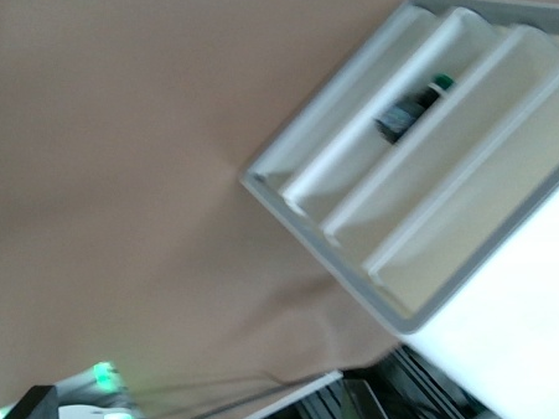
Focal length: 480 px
Tell me how far into the scene the green-capped bottle @ (413, 110) sits, measured from the camera. (in meters) A rough figure will do.
About 0.46 m.
in the cam frame, jaws up or down toward the drawer @ (335, 158)
Up.
Please tell me how far I should go up or down in the gripper's own frame to center on the green-capped bottle @ (413, 110). (in meters) A rough figure will do.
0.13 m up.
Please estimate how far the drawer @ (335, 158) lies ahead of the gripper tips along its pointing axis. (in meters) A rough figure will do.
About 0.33 m.
Horizontally speaking, is the green-capped bottle @ (413, 110) right of the tool tip?
Yes.
